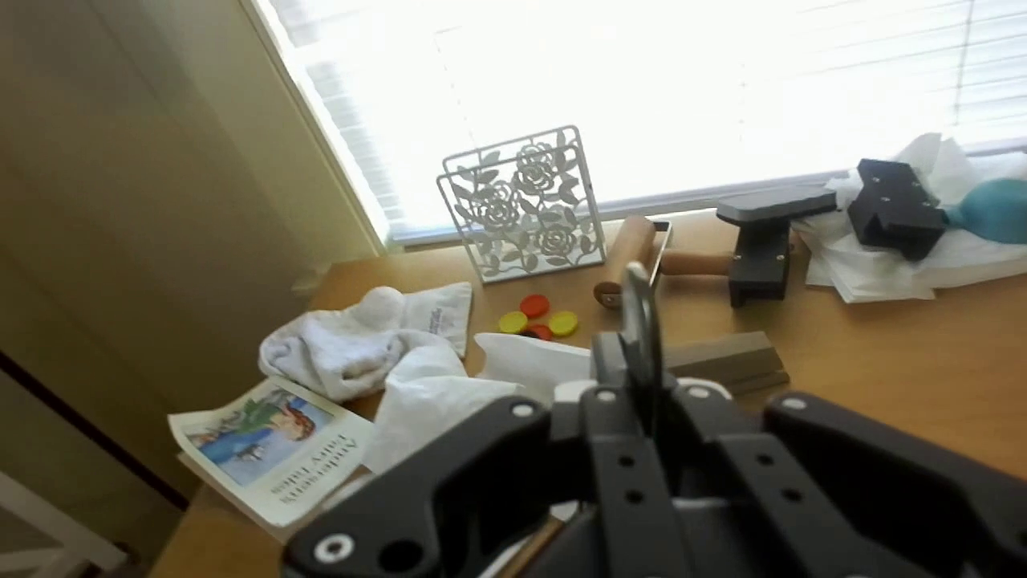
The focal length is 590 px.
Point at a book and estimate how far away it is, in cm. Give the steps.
Pixel: (276, 446)
Edges: (222, 493), (305, 389)
Span in the image = √((305 - 222)² + (493 - 389)²) = 133 px
Physical span ≈ 13.7 cm
Depth = focal length · physical span / span in the image = 590 · 13.7 / 133 = 60.8 cm
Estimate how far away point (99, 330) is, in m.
1.20
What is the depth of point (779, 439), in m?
0.11
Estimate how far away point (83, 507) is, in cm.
110.5
